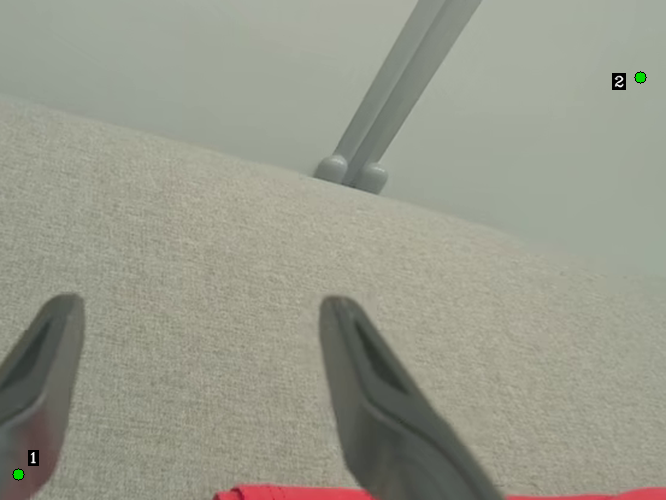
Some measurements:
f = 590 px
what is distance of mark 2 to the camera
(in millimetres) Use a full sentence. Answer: The distance between the lens and mark 2 is 841 mm.
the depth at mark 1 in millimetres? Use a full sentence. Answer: The camera is separated from mark 1 by 66 mm.
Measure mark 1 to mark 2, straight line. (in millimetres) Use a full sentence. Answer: The actual distance between mark 1 and mark 2 is close to 910 mm.
